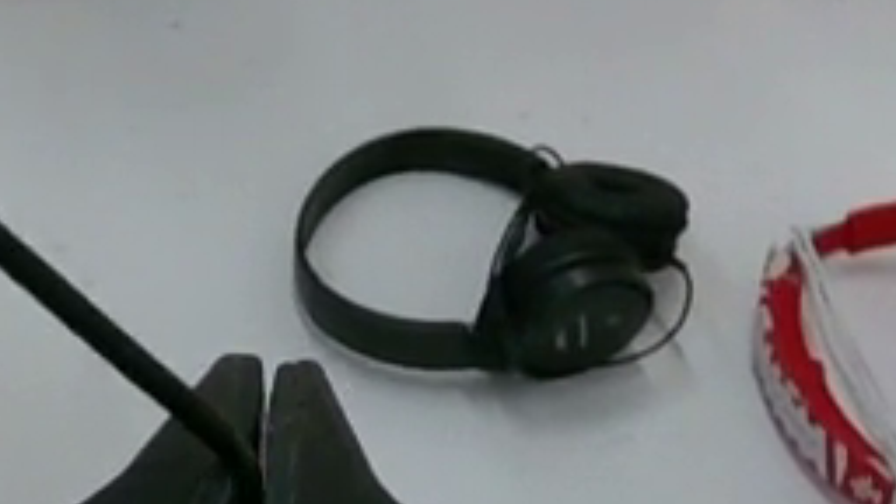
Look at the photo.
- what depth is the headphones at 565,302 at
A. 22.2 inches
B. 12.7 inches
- A
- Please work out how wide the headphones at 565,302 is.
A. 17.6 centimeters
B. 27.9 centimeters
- A
